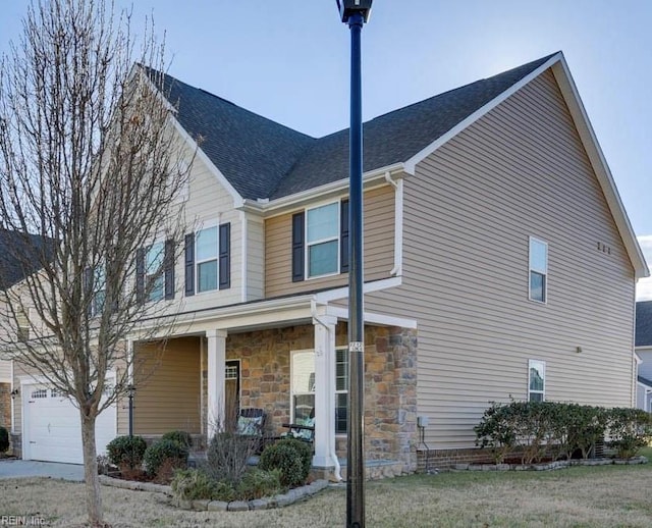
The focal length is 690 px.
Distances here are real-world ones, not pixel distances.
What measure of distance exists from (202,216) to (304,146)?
4.19 meters

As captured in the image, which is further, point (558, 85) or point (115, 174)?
point (558, 85)

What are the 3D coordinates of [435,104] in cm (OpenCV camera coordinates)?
(242, -352, 1526)

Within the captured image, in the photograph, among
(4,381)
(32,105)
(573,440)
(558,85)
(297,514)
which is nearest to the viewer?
(32,105)

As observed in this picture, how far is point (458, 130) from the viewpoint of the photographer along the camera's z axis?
42.9ft

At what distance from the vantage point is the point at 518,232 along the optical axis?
14.6m

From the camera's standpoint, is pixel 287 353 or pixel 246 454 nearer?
pixel 246 454

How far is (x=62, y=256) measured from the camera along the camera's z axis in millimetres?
6398

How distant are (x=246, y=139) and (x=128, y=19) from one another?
30.1ft

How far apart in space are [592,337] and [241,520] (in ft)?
39.5

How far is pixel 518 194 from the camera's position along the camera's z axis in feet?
48.2

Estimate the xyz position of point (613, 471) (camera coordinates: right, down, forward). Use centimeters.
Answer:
(499, 359, 1198)

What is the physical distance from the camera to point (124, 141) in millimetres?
6648

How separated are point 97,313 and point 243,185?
7314 millimetres

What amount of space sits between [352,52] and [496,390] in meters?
9.93

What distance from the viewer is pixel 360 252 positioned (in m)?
5.07

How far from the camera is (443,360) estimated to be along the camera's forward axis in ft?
40.9

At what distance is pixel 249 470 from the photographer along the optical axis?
9172mm

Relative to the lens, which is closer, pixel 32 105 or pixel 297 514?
pixel 32 105

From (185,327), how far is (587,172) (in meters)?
10.6

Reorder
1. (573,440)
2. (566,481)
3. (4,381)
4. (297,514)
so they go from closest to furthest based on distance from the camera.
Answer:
(297,514)
(566,481)
(573,440)
(4,381)

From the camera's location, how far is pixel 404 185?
11.8m

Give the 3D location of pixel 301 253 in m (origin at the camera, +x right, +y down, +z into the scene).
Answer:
(-0.48, -0.21, 13.27)
